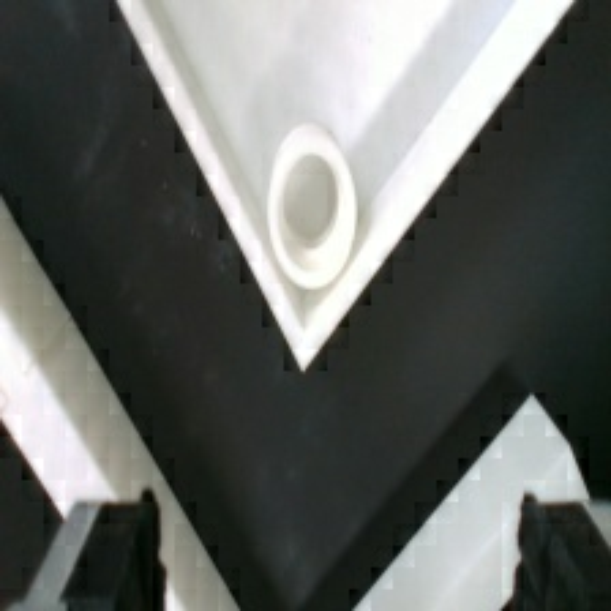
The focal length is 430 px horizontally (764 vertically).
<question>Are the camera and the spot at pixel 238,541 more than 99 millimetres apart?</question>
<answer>Yes</answer>
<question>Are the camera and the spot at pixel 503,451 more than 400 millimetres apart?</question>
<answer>No</answer>
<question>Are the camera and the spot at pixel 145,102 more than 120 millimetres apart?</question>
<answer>Yes</answer>
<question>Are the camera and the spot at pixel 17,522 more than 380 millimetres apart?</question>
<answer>No</answer>
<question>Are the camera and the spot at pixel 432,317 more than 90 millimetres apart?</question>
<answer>Yes</answer>
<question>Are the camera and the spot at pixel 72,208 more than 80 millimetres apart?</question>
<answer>Yes</answer>
